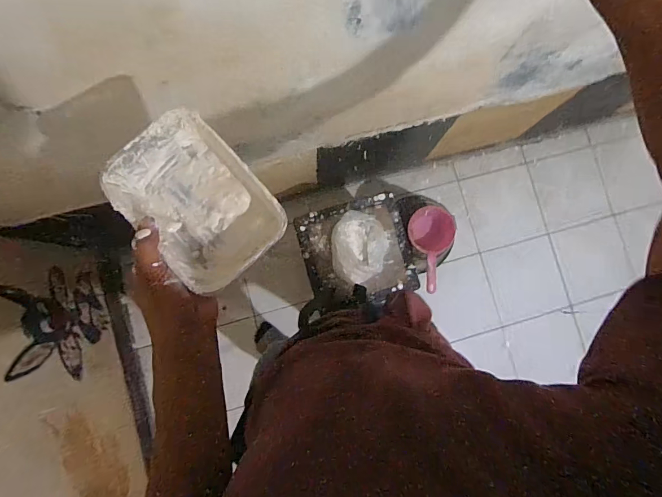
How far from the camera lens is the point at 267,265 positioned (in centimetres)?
142.2

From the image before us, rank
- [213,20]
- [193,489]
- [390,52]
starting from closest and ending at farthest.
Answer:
[193,489]
[213,20]
[390,52]

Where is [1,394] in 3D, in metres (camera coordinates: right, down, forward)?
(-0.678, 0.302, 0.847)

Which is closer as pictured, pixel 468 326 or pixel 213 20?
pixel 213 20

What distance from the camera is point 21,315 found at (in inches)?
36.74

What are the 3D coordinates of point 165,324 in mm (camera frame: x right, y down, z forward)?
(-158, 73, 382)

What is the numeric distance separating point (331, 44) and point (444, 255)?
1055 millimetres

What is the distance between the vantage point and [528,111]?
4.479ft

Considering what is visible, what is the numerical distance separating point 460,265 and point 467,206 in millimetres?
232

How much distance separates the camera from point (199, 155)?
43.6 cm

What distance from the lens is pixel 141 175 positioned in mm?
426

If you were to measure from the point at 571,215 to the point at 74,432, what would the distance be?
175.2cm

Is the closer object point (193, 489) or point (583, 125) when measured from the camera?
point (193, 489)

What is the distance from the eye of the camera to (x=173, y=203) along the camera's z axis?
0.429 metres

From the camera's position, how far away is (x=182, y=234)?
428 mm

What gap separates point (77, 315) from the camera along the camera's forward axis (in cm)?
112.5

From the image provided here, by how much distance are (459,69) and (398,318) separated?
0.528 m

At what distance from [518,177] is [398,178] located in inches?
19.16

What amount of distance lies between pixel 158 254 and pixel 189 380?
128 mm

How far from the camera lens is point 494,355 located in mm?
1357

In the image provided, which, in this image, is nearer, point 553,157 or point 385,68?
point 385,68

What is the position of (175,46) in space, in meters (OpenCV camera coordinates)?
(-0.197, -0.260, 0.508)

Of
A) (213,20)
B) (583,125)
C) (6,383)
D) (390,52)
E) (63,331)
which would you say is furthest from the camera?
(583,125)
